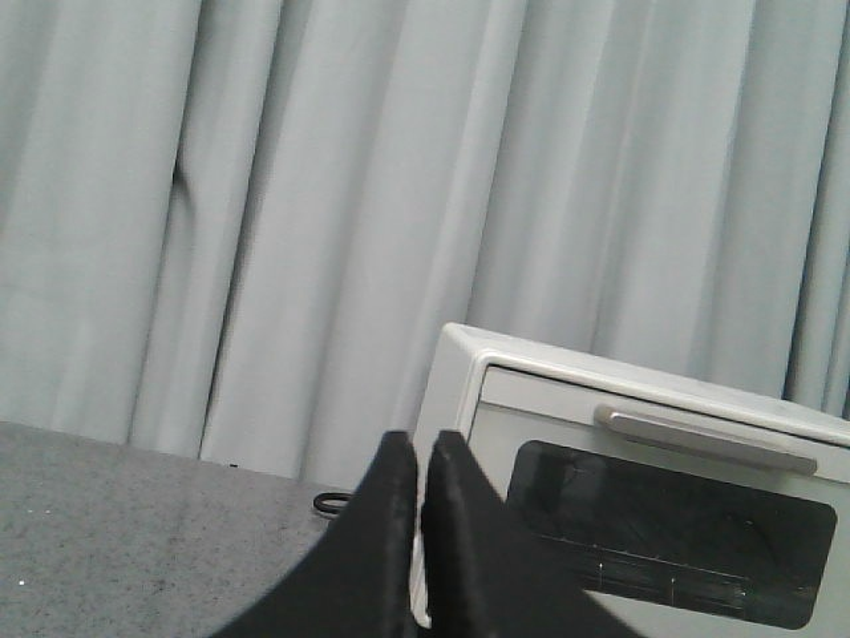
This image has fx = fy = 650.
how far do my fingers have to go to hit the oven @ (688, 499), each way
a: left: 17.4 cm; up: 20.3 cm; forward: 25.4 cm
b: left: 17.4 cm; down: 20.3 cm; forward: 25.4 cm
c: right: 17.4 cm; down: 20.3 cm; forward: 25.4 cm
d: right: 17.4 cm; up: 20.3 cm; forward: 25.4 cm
c
